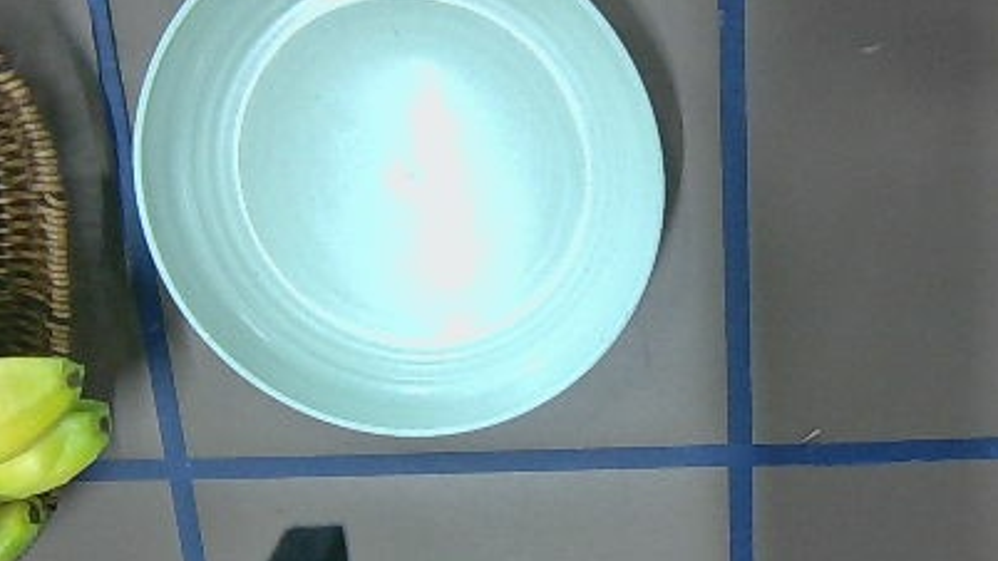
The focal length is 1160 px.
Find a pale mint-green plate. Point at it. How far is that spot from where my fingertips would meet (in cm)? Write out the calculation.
Where the fingertips would meet: pixel (696, 546), depth ~ 15.9 cm
Pale mint-green plate: pixel (403, 167), depth ~ 44.3 cm
Forward = object depth - fingertip depth = 44.3 - 15.9 = 28.4 cm
Right of the fingertips ~ -9.1 cm
Down from the fingertips ~ -7.6 cm
Distance = sqrt(forward**2 + right**2 + down**2) = sqrt(28.4**2 + (-9.1)**2 + (-7.6)**2) = 30.8 cm
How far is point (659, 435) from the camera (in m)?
0.477
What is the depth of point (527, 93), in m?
0.431
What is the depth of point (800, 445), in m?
0.475
